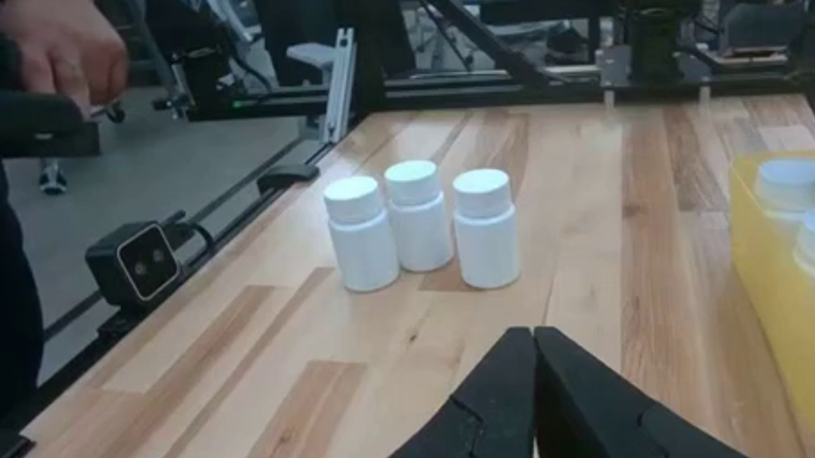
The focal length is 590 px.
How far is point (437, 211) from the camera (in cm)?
39.6
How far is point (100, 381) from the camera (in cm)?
34.5
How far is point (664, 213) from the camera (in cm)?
45.0
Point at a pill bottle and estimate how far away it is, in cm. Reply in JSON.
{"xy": [421, 219], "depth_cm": 39.2}
